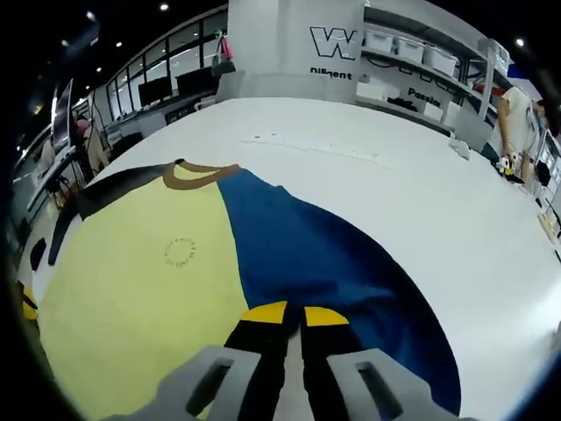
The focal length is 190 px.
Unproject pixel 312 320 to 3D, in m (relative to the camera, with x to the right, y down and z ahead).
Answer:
(0.011, 0.053, 0.087)

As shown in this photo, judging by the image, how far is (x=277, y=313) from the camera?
9.2 cm

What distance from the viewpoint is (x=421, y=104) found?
4.534 ft

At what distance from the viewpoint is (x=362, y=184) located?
232 mm

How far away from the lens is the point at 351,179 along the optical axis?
23.9 cm

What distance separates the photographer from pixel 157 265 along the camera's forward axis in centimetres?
13.6

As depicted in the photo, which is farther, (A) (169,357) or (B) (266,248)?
(B) (266,248)

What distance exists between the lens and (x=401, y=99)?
1.38 m

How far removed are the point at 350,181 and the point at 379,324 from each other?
18.2cm

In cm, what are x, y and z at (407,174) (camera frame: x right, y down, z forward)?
(19.7, -7.8, 26.4)

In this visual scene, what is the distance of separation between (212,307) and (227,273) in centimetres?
3.1

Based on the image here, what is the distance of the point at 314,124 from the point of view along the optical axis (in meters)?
0.42

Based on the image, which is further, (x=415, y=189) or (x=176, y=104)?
(x=176, y=104)

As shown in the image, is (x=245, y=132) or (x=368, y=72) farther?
(x=368, y=72)

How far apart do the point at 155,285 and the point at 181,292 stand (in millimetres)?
31

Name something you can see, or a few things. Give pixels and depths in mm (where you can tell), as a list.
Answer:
- person (516, 122)
- blue sleeve (324, 264): 139 mm

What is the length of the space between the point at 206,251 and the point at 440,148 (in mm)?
661

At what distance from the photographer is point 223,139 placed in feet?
1.14
